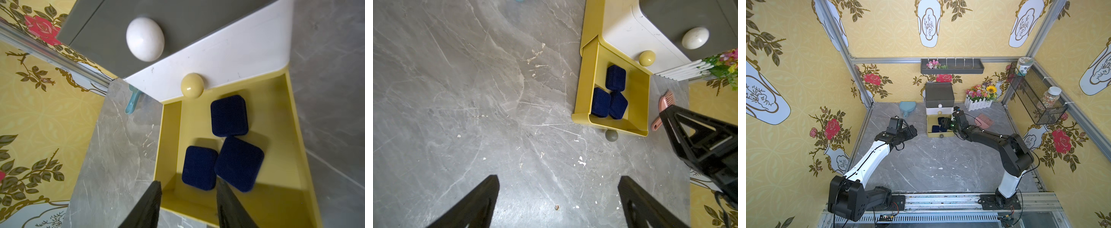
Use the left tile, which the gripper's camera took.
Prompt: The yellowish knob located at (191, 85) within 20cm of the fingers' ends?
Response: yep

